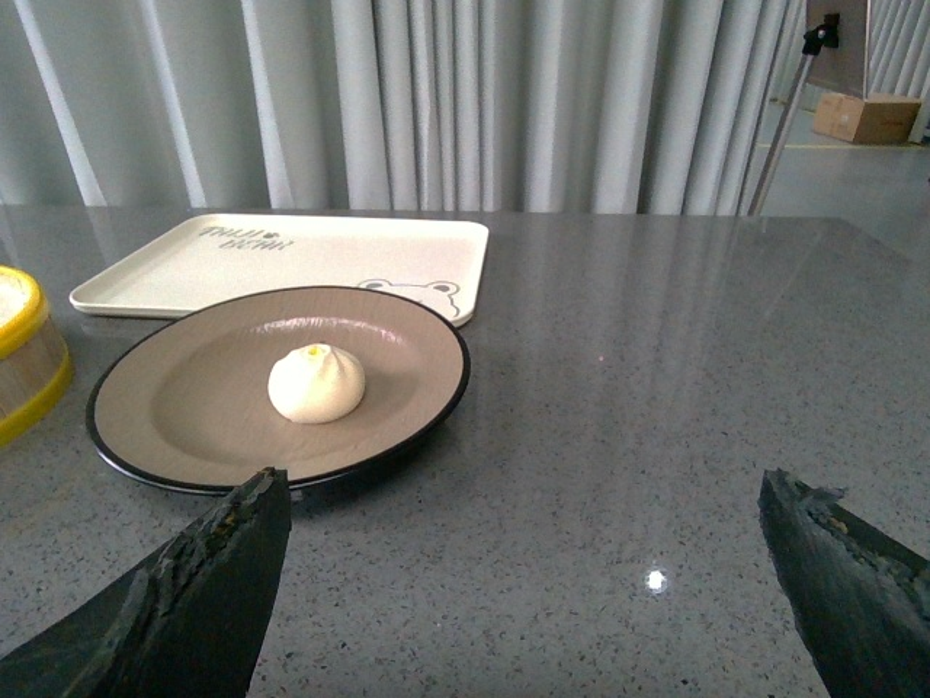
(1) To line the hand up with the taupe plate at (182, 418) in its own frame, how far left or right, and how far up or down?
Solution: It's 17.8 centimetres to the left and 13.5 centimetres down.
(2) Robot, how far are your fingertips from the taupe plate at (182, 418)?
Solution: About 30.3 centimetres from the taupe plate at (182, 418).
